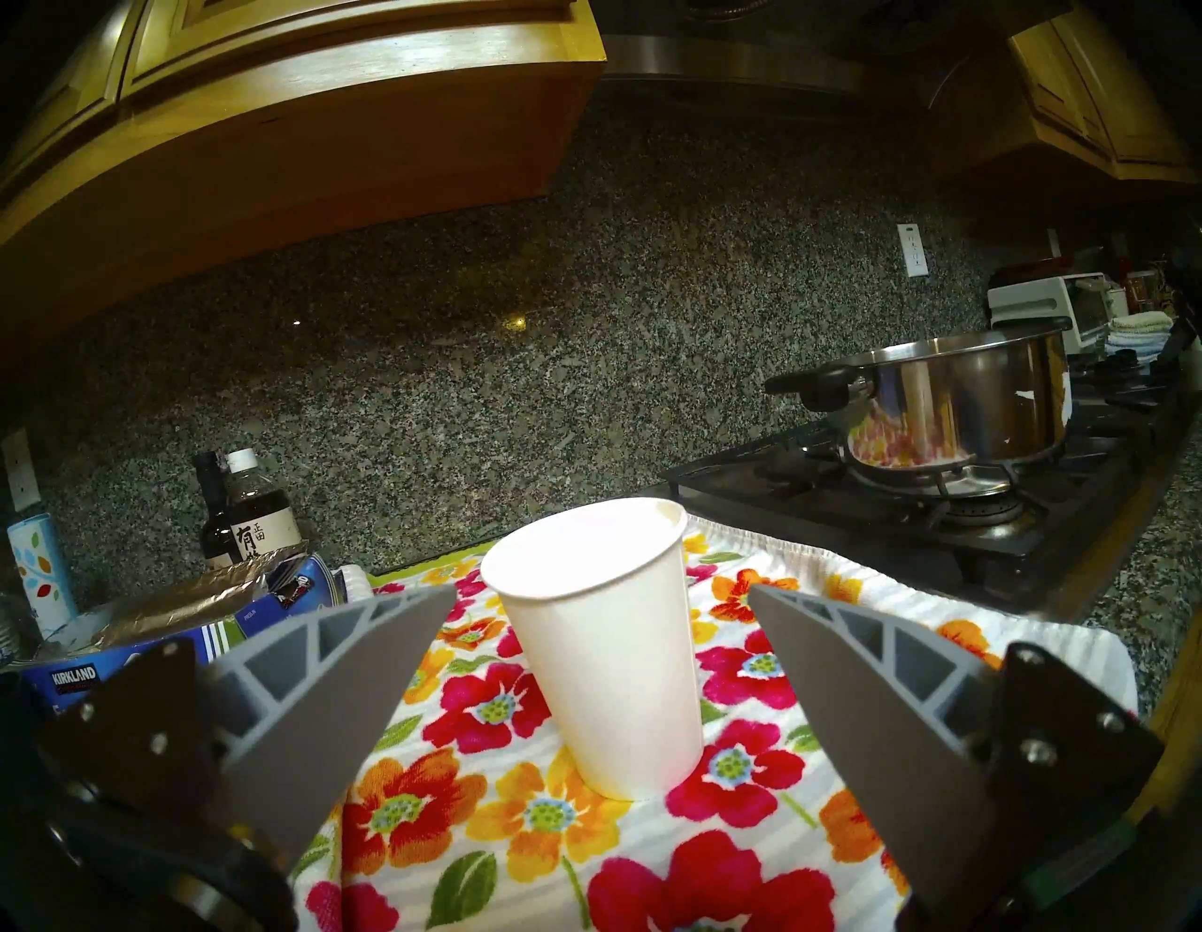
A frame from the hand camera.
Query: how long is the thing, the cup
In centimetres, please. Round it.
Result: 12 cm
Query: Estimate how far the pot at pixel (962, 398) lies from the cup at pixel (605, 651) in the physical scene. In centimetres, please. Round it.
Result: 29 cm
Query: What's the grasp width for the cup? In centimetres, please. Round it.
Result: 6 cm
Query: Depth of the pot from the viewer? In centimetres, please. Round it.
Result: 27 cm
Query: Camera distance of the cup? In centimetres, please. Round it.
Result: 15 cm
